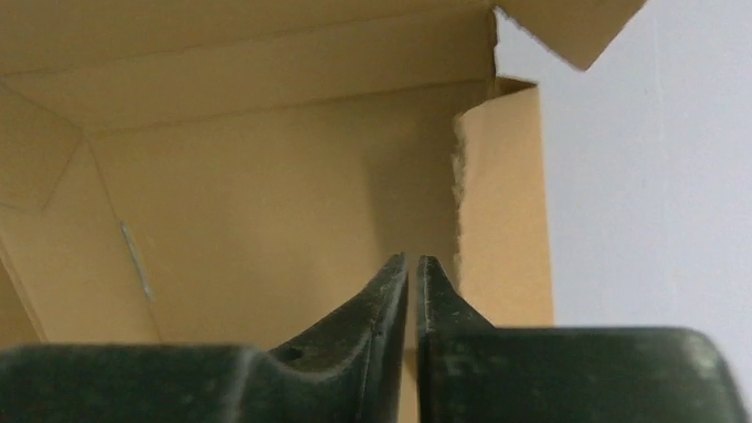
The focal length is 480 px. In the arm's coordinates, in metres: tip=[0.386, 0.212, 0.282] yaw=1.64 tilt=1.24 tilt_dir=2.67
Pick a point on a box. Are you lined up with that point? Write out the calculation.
Box: pixel (242, 123)
Going straight down, the gripper lands at: (75, 253)
Gap right in the image ~ 0.053 m
Gap up in the image ~ 0.081 m
Image right, in the arm's axes = (cos(yaw), sin(yaw)) = (cos(1.64), sin(1.64)) = (-0.069, 0.998)
Image up, in the arm's axes = (-sin(yaw), cos(yaw)) = (-0.998, -0.069)
Move = gap right * image right + gap up * image up = 0.053 * (-0.069, 0.998) + 0.081 * (-0.998, -0.069) = (-0.084, 0.047) m
Goal = tip + move = (0.386, 0.212) + (-0.084, 0.047) = (0.302, 0.259) m
Distance to move = sqrt((-0.084)**2 + 0.047**2) = 0.096 m
Lined up (within 0.02 m)? 0.096 >= 0.02, so no
